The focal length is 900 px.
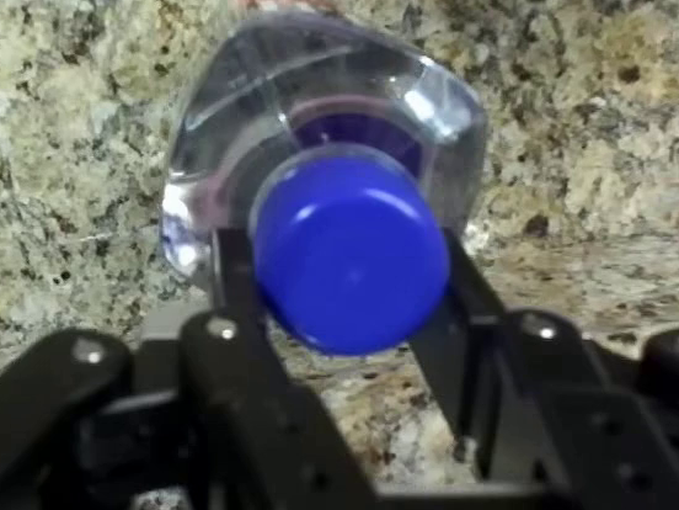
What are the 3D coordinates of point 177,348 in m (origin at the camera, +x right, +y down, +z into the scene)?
(-0.022, 0.013, 0.124)

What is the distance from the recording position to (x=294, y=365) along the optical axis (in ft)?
0.861

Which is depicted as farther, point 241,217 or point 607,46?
point 607,46

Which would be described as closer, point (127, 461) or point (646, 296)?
point (127, 461)

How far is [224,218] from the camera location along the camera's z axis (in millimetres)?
177

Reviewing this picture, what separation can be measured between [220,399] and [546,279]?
0.222 meters

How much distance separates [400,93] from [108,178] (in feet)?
0.568

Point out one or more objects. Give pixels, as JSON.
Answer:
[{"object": "clear plastic bottle", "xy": [311, 63]}]

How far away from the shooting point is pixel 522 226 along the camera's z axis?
1.092 ft

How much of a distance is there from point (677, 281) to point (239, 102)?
0.556 ft

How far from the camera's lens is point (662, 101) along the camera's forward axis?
32.2 centimetres

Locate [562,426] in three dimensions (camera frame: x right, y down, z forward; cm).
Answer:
(2.3, 1.8, 10.5)

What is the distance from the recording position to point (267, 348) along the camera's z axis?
12.3cm

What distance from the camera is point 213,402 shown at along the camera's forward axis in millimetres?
105

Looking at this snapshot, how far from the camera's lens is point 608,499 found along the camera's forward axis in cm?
9.3

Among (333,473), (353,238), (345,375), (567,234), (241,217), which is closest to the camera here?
(333,473)

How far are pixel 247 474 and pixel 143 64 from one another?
24.0cm

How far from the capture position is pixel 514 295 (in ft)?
0.988
